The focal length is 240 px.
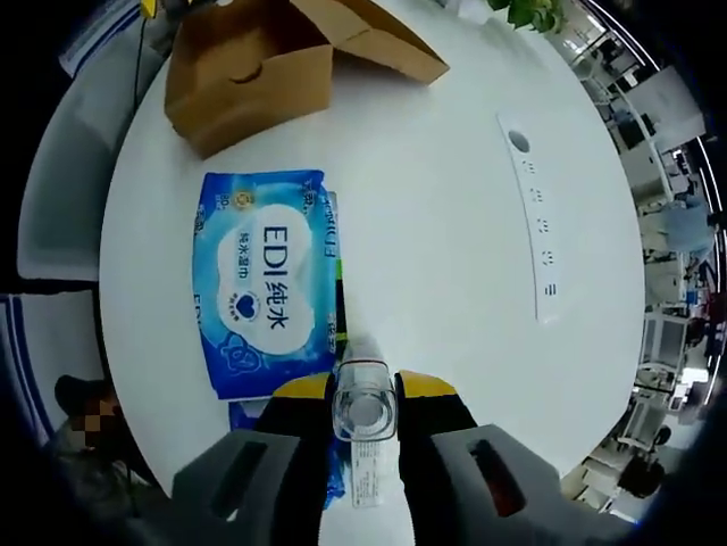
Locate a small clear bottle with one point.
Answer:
(364, 411)

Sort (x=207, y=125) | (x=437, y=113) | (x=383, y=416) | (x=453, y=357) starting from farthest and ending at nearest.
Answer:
1. (x=437, y=113)
2. (x=453, y=357)
3. (x=207, y=125)
4. (x=383, y=416)

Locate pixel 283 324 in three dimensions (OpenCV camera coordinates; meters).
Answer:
(-0.058, 0.040, 0.161)

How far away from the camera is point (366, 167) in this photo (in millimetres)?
220

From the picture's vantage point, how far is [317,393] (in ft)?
0.288

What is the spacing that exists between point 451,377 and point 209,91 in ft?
1.120

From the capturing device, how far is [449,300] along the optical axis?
22.0 centimetres

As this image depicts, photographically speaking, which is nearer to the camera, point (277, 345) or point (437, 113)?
point (277, 345)

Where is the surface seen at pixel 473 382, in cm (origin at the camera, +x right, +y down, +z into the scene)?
(11.6, 12.2, 21.7)

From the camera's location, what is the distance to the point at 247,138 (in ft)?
0.673

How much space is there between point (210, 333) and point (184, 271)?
87 mm

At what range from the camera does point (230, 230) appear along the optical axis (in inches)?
6.22

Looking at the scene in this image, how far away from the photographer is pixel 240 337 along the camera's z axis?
153 millimetres

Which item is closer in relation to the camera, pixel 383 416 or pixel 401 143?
pixel 383 416

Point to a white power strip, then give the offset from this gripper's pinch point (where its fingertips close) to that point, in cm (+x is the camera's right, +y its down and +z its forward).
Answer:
[531, 217], offset (19.9, -12.0, 11.7)

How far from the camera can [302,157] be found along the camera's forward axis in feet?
0.698

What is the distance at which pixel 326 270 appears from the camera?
171mm

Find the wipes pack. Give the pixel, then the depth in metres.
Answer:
(262,296), 0.159 metres

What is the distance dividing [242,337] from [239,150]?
0.186m

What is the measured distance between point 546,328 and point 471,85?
361 mm

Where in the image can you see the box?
[245,74]
